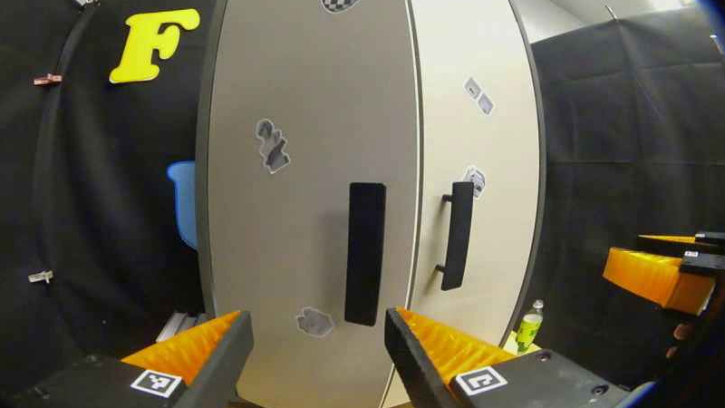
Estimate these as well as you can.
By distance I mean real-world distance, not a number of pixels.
**Question:** Between the spot at (228,74) and the spot at (91,225), what's the distance? A rough figure will do.
**Answer:** About 746 millimeters.

**Question:** Please compute the straight-line distance between the spot at (264,37) and the spot at (424,380). A rough figure will do.
**Answer:** About 386 millimeters.

**Question:** What is the distance between the camera and the spot at (145,97)? A rough figure will do.
**Answer:** About 646 millimeters.

**Question:** How far is the spot at (145,97) located from the spot at (523,320)? A rough figure will do.
**Answer:** About 1348 millimeters.

**Question:** camera to the spot at (424,380) distance pls
A rough figure will do.
**Answer:** About 85 millimeters.

**Question:** Determine whether the spot at (265,130) or the spot at (523,320) is closer to the camera.
**Answer:** The spot at (265,130).

**Question:** How far does the camera sit from the spot at (91,225)? A rough figure will do.
**Answer:** About 584 millimeters.

